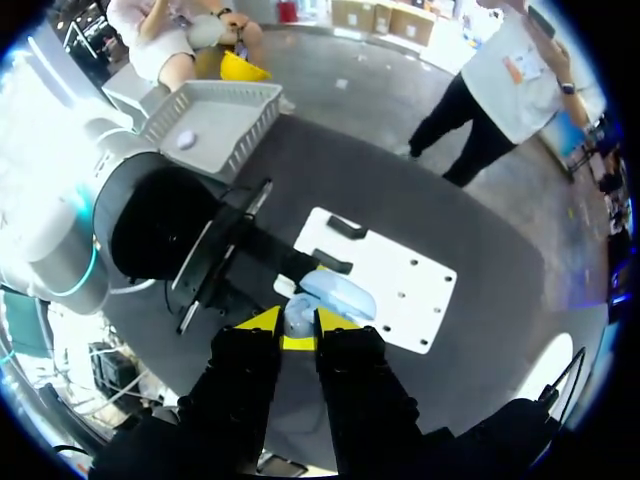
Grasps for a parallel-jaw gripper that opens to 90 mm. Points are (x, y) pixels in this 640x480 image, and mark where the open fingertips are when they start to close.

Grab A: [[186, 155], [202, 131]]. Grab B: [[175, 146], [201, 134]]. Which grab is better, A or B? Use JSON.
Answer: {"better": "B", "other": "slips"}

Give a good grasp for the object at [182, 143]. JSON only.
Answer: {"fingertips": [[176, 152], [199, 132]]}

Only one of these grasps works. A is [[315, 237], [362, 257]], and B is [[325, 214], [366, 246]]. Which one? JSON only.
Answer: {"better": "B", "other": "misses"}

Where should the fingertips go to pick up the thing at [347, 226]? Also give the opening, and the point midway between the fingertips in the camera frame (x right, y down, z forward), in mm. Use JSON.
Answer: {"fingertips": [[340, 241], [350, 220]], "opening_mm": 39, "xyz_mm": [63, -3, 345]}

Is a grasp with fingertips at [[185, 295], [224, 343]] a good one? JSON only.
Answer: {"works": false, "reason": "blocked"}

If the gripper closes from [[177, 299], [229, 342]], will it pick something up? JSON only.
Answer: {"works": false, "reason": "blocked"}

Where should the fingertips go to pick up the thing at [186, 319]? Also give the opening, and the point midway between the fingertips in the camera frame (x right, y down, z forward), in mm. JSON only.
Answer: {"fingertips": [[172, 326], [235, 309]], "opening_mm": 67, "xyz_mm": [-85, 69, 145]}

